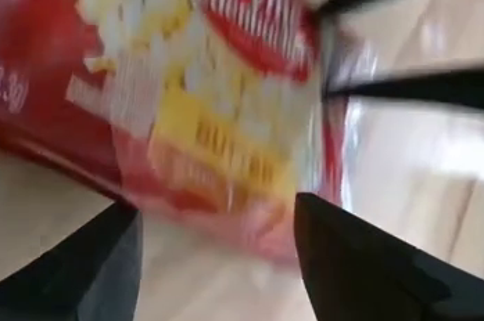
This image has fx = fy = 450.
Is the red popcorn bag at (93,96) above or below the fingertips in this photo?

above

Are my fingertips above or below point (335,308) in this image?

above

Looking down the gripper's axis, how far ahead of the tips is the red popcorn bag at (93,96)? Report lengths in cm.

0.8

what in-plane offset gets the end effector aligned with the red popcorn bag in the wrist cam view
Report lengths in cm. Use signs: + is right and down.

[-3.1, -2.6]

